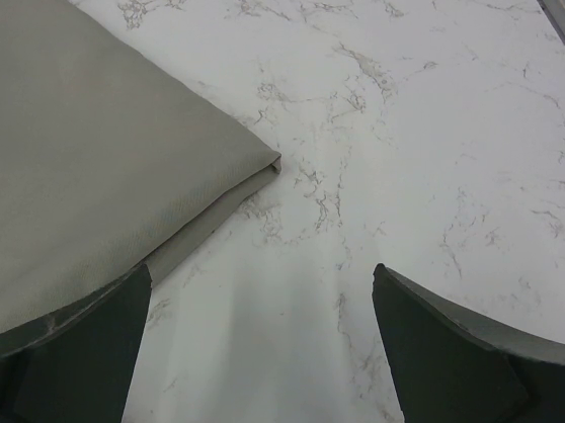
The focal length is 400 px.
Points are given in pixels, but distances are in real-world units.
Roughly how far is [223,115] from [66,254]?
0.427 feet

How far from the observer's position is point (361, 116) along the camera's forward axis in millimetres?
290

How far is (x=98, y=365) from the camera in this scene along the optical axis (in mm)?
101

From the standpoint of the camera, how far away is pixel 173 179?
22.8 centimetres

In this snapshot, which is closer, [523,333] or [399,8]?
[523,333]

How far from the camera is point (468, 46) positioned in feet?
1.092

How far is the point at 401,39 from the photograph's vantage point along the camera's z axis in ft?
1.109

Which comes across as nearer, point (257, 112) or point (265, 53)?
point (257, 112)

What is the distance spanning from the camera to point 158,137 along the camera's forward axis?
0.855 feet

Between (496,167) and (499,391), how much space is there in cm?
22.7

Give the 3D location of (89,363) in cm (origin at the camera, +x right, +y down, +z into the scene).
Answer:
(-4.9, 3.8, 9.6)

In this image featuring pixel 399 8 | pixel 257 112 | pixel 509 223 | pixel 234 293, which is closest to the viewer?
pixel 234 293

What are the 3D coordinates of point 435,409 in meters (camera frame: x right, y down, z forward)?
(0.038, 0.049, 0.097)

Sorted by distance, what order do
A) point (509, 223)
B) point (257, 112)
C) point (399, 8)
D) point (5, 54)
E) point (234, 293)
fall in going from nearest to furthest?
point (234, 293)
point (509, 223)
point (257, 112)
point (5, 54)
point (399, 8)

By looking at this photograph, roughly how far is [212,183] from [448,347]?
0.514 ft

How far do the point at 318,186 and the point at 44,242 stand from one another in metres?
0.168

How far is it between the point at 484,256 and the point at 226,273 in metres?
0.148

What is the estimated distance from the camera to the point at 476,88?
12.00 inches

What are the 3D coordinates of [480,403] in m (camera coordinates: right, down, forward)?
(0.039, 0.038, 0.077)

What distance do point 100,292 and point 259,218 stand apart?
137 millimetres

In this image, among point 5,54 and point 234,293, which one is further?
point 5,54

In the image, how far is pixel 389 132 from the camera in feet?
0.925

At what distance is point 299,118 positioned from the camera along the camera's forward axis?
290mm
